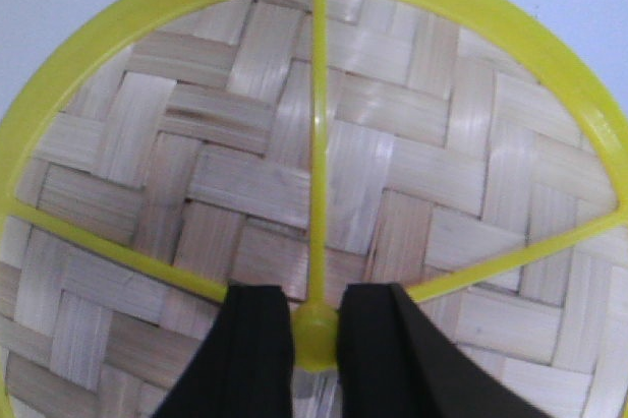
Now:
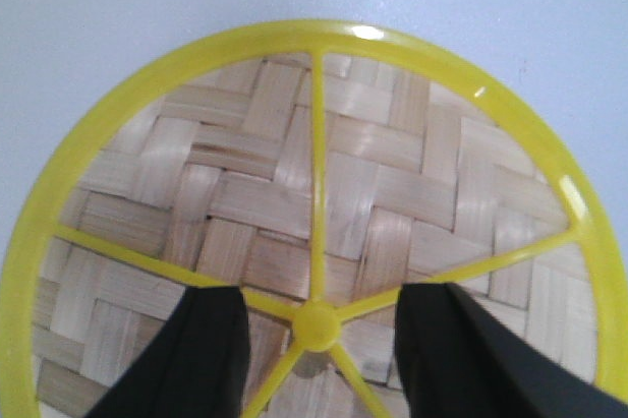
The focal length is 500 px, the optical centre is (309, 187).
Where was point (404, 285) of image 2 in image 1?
moved
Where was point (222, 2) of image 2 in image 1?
out of view
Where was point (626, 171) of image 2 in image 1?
out of view
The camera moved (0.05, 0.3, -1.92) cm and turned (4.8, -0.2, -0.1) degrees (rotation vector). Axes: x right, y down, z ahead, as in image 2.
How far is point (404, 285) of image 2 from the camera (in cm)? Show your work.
In image 1: it moved, so can't triangulate
Depth by eye ≈ 11.1 cm
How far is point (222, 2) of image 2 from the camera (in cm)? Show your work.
In image 1: out of view, so can't triangulate
Depth by eye ≈ 33.8 cm
